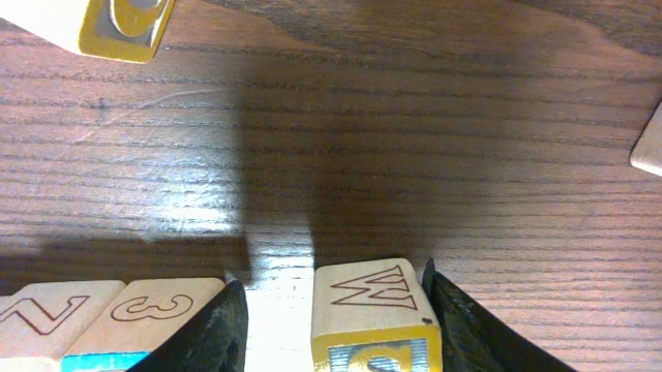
Camera-to-yellow-faced cube located at column 373, row 309 range?
8.2 cm
Camera-to-spot at column 41, row 86 range?
8.5 cm
Camera-to-spot at column 546, row 295 range?
11.0 cm
Camera-to-spot at column 573, row 92 range?
9.2 cm
Camera-to-spot at column 47, row 344 range?
7.8 cm
Camera-to-spot at column 529, row 300 range?
11.0 cm
What depth would a depth sensor at the camera report for the spot at column 60, row 300?
9.2 cm
